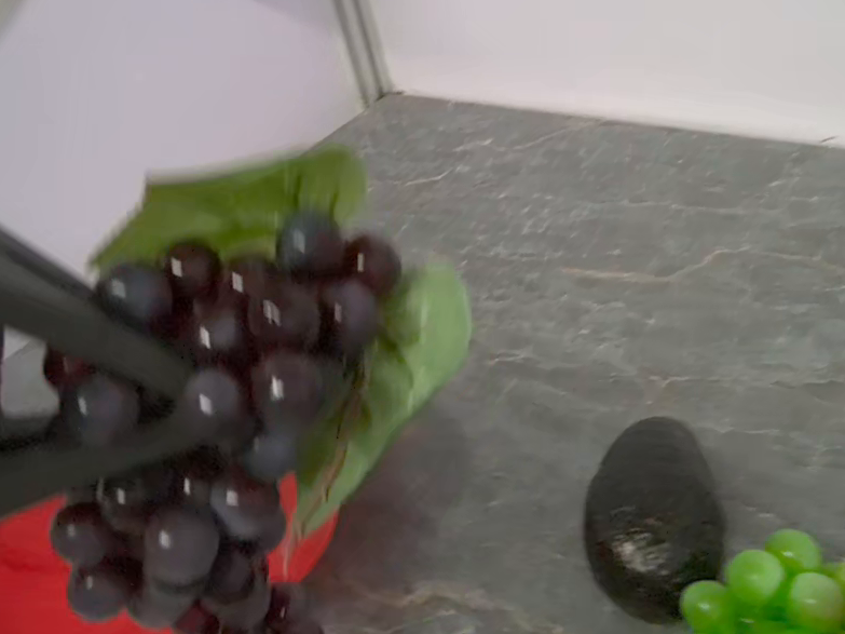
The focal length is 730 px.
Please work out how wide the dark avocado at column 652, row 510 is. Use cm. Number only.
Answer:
5.4
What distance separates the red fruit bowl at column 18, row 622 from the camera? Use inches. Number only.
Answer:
14.9
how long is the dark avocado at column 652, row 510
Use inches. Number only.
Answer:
3.3
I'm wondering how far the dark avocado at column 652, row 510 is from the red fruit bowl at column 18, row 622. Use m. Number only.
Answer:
0.318
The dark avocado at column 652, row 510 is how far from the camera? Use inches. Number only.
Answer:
11.5
